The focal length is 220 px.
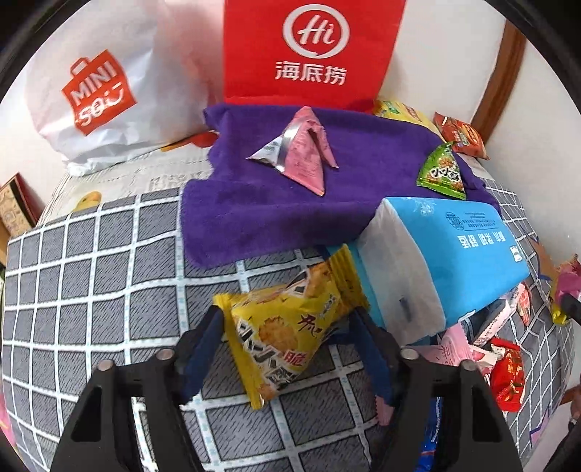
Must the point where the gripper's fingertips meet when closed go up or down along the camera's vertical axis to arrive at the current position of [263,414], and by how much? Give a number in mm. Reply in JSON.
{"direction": "down", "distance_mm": 54}

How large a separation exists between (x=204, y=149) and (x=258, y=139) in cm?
6.7

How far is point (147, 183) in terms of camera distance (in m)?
0.193

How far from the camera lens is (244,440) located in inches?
3.45

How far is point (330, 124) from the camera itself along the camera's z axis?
27.7 cm

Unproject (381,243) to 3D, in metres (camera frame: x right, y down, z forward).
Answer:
(0.062, -0.006, 0.136)

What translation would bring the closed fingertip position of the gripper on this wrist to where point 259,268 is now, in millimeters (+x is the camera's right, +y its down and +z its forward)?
(-18, -24, 20)

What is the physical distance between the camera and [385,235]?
132mm

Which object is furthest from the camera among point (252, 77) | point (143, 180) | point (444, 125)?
point (444, 125)

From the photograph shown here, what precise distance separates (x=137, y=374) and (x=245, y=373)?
0.060 metres

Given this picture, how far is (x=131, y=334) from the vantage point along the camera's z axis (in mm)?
110

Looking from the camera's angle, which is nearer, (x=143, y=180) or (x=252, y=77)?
(x=143, y=180)

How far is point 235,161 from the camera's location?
0.576 ft

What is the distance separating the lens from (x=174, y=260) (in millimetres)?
142

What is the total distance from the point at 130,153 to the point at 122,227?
0.148m

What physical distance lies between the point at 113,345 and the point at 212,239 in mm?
100

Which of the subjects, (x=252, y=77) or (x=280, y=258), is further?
(x=252, y=77)

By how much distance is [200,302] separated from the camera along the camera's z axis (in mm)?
131

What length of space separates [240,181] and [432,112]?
1.826ft

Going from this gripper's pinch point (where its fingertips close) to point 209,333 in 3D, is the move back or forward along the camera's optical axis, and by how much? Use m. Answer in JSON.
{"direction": "back", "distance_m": 0.041}

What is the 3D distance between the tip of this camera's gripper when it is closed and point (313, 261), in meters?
0.044

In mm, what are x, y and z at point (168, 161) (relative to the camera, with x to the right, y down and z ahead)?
(-138, -107, 220)

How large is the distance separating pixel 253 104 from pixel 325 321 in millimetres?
277

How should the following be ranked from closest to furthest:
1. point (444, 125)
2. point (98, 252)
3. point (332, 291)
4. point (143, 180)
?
point (332, 291) → point (98, 252) → point (143, 180) → point (444, 125)

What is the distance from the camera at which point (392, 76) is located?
313 millimetres

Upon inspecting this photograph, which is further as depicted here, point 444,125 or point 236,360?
point 444,125

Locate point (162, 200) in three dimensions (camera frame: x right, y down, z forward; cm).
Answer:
(-10.7, -4.5, 16.8)
